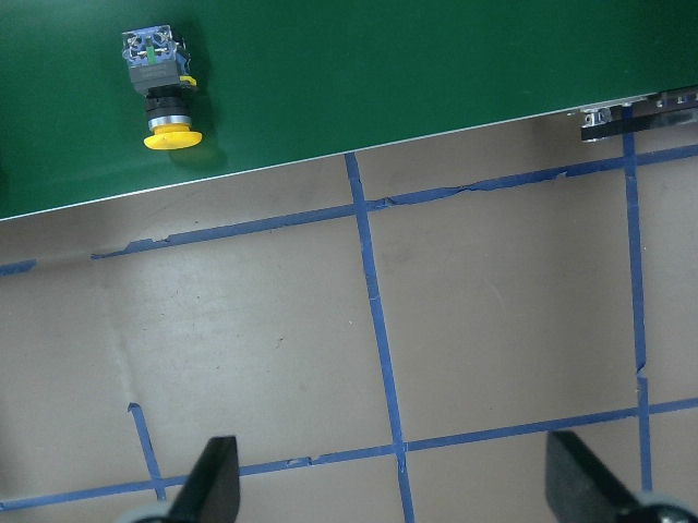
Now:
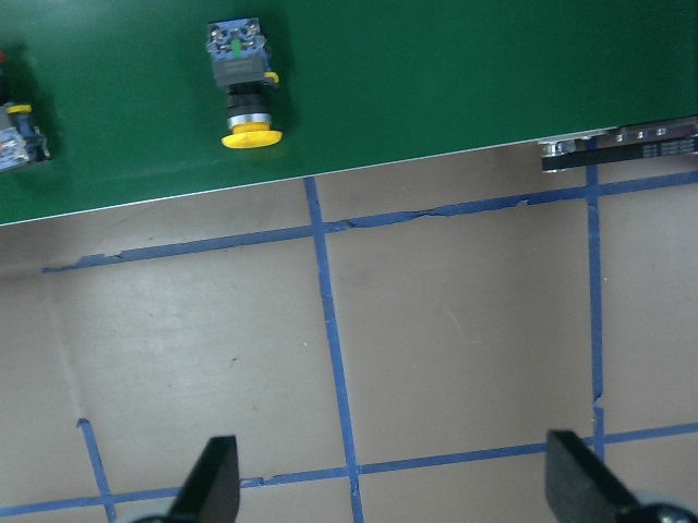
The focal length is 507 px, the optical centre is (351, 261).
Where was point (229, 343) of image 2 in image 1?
[275, 324]
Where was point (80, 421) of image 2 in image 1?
[130, 405]
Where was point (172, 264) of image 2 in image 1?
[219, 247]
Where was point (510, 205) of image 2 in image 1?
[549, 178]
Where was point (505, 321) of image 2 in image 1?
[547, 294]
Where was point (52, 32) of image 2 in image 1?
[108, 19]
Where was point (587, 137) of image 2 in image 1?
[627, 104]
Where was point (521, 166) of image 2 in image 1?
[559, 138]
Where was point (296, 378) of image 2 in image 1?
[341, 357]
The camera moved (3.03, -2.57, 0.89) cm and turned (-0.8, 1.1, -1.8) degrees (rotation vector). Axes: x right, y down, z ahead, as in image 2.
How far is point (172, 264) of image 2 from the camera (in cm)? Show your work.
Match in image 1: (219, 247)
Lens distortion: small
With the camera's turn undone = (219, 247) rotated by (0.8, -1.1, 1.8) degrees = (209, 236)
Disparity in x = 209 - 172 = 37 px
Pixels from centre = 209 - 351 = -142 px
Depth = (focal length * move right - pixels from centre * move ahead) / disparity = (507 * 3.03 - (-142) * 0.89) / 37 = (1536.21 - (-126.38)) / 37 = 1662.59 / 37 = 44.9 cm
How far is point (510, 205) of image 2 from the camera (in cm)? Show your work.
Match in image 1: (549, 178)
Lens distortion: small
With the camera's turn undone = (549, 178) rotated by (0.8, -1.1, 1.8) degrees = (541, 177)
Disparity in x = 541 - 510 = 31 px
Pixels from centre = 541 - 351 = 190 px
Depth = (focal length * move right - pixels from centre * move ahead) / disparity = (507 * 3.03 - 190 * 0.89) / 31 = (1536.21 - 169.1) / 31 = 1367.11 / 31 = 44.1 cm
